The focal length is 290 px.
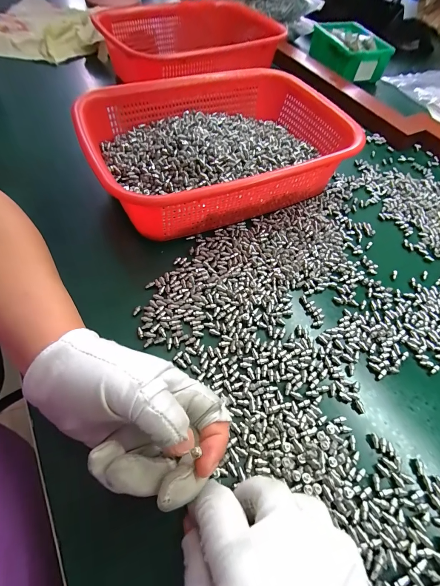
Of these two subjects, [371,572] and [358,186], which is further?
[358,186]

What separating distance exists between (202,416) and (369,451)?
131 mm

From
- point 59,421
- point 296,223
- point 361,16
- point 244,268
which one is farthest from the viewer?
point 361,16

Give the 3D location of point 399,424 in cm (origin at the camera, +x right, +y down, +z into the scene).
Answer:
(14.0, 10.2, 22.3)

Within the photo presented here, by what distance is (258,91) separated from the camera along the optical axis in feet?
1.300

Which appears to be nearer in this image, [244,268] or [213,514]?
[213,514]

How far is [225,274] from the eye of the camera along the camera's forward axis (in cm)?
28.3

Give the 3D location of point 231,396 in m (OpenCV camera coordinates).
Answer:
(0.009, 0.080, 0.221)

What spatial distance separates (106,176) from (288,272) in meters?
0.187

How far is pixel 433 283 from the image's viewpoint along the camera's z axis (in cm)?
29.7

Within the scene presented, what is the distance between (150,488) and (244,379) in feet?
0.328

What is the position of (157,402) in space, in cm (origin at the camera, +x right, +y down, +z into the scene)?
(-3.3, 5.7, 14.9)

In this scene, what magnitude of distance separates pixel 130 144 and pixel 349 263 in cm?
28.3

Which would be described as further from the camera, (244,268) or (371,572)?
(244,268)

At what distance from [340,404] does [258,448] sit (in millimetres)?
78

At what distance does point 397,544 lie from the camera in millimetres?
179

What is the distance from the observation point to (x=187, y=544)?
159 millimetres

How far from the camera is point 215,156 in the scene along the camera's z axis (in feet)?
1.019

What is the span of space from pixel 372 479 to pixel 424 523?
1.44 inches

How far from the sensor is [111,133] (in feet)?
1.146

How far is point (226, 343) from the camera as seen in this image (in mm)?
245

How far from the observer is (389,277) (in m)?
0.298

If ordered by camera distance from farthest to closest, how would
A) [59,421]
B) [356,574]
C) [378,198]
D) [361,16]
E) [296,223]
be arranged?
[361,16]
[378,198]
[296,223]
[59,421]
[356,574]
